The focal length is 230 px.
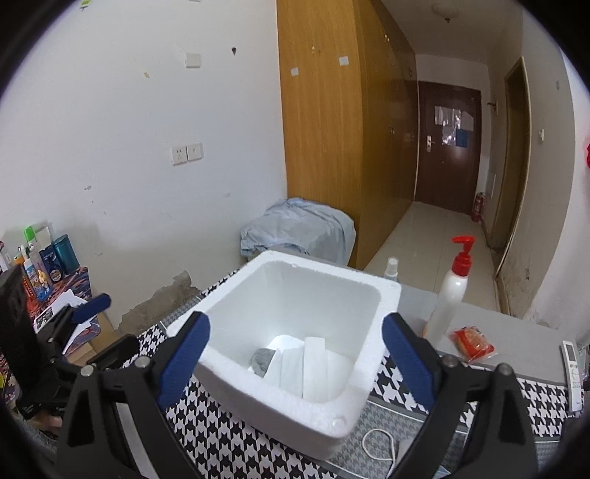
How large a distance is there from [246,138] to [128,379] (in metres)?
1.40

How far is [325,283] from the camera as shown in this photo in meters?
0.26

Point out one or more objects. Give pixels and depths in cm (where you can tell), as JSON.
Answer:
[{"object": "small spray bottle", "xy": [391, 267], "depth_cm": 32.8}, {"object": "remote", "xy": [573, 364]}, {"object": "box", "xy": [332, 269], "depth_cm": 25.7}, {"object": "white cable", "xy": [380, 442]}, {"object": "red packet", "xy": [472, 341], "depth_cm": 27.6}]

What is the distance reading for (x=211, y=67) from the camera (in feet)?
2.80

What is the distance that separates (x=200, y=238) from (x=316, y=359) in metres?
1.09

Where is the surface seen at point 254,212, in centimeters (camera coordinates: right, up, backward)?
(-27.4, 25.7, -146.9)

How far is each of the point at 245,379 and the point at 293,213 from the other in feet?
4.49

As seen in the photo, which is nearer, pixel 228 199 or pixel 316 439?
pixel 316 439

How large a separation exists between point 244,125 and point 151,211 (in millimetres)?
732

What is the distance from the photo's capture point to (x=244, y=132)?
1200 millimetres

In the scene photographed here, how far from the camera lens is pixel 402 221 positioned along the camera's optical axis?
104.25 inches

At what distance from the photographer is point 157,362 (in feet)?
0.22

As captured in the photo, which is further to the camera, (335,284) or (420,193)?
(420,193)

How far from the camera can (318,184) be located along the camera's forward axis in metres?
1.49

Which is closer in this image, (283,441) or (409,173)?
(283,441)

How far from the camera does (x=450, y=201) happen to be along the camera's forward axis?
2937mm

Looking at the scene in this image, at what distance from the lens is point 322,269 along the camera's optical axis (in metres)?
0.26

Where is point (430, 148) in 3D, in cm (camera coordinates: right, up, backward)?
(209.3, 159.0, -278.8)
